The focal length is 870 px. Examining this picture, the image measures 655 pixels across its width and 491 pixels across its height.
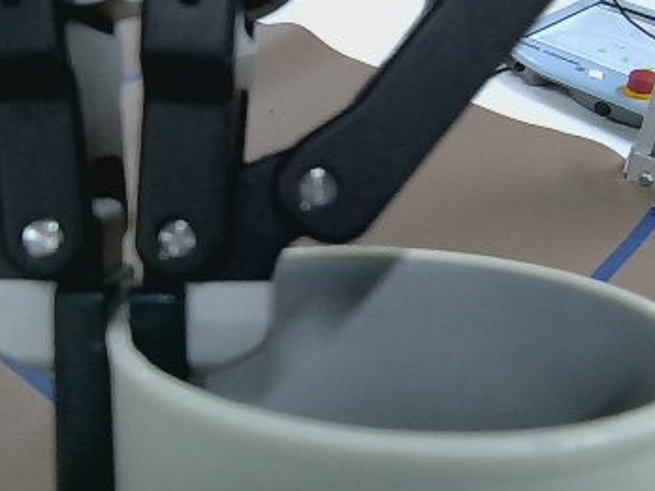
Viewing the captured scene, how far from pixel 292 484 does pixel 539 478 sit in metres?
0.028

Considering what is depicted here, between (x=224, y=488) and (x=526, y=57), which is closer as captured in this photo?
(x=224, y=488)

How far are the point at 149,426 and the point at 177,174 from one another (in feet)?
0.108

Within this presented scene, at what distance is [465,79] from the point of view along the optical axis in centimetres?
11.2

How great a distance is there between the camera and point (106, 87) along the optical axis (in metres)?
0.127

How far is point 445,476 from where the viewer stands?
0.098 m

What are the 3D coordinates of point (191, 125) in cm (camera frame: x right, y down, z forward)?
(-1.8, -1.6, 11.4)

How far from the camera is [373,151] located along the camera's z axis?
4.52 inches

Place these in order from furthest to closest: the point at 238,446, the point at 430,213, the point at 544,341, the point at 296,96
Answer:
the point at 296,96 > the point at 430,213 > the point at 544,341 > the point at 238,446

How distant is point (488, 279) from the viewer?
6.39 inches

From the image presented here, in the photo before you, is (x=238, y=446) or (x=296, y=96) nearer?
(x=238, y=446)

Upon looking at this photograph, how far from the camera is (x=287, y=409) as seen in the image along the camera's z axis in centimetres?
16.6

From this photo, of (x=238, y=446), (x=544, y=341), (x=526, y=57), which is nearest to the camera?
(x=238, y=446)

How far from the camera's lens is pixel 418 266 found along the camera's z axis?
0.538 ft

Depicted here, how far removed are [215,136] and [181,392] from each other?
0.109 feet

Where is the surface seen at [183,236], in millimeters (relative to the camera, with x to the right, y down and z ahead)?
(-19, -1, 117)

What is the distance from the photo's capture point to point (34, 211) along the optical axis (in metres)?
0.118

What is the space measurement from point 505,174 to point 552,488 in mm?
519

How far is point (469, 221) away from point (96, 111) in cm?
45.4

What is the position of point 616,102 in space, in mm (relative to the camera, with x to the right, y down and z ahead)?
(281, -140, 854)

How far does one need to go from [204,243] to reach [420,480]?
4.2cm

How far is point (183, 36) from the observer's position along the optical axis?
108 millimetres

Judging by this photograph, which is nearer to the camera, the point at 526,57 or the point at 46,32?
the point at 46,32
